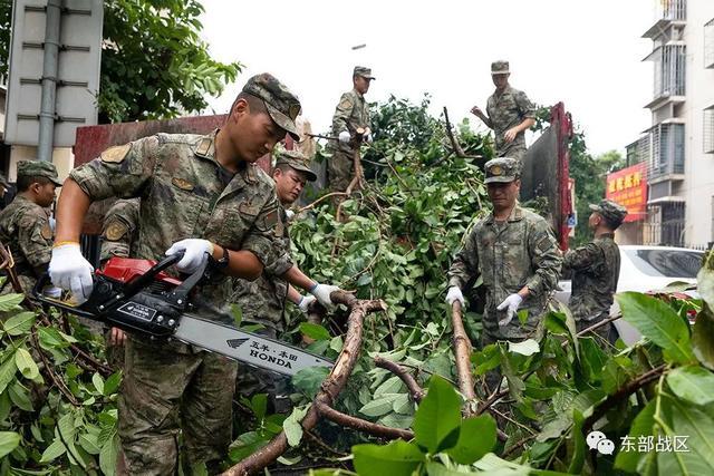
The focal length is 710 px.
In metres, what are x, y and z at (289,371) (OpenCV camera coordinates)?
(-0.25, 0.49, 2.58)

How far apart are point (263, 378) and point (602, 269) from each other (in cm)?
351

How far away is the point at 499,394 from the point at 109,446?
1.61 m

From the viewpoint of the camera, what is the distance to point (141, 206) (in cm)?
278

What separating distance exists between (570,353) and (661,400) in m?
0.76

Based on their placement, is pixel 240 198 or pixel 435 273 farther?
pixel 435 273

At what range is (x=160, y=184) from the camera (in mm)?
2684

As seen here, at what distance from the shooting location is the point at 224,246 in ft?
9.16

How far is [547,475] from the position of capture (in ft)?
3.50

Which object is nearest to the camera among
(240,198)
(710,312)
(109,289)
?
(710,312)

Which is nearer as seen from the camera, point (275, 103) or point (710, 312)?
point (710, 312)

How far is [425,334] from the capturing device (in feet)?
12.8

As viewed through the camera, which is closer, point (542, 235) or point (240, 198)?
point (240, 198)

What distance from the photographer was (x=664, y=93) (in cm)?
3095

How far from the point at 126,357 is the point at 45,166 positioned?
3.06 metres

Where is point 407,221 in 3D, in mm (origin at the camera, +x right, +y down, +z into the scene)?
(408, -135, 5688)

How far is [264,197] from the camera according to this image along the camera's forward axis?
285 cm

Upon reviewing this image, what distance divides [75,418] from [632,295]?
2442 mm

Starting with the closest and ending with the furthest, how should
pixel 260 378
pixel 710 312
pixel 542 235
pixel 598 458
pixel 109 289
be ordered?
pixel 710 312
pixel 598 458
pixel 109 289
pixel 260 378
pixel 542 235

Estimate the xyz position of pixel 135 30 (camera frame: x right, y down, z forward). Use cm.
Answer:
(-279, -262, 892)

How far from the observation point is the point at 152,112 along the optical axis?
30.6 ft

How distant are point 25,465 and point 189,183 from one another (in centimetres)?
137

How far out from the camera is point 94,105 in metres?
5.21
